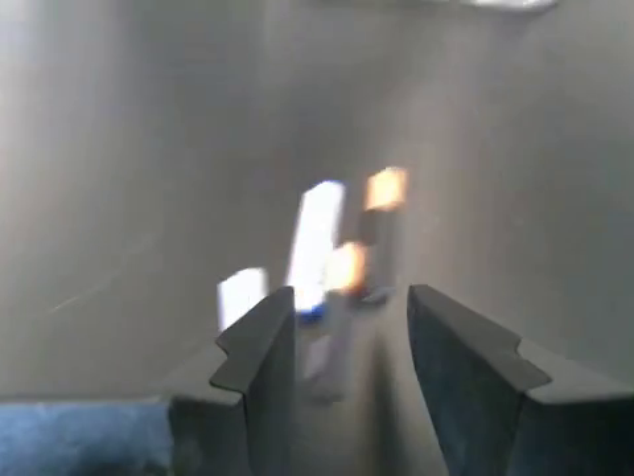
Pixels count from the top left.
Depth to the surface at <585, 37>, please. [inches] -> 7.7
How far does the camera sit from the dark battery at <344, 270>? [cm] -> 14.2
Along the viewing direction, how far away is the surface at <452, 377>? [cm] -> 7.9
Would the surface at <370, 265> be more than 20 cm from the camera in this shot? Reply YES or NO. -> NO.
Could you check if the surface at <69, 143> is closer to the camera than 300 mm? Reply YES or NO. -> YES.
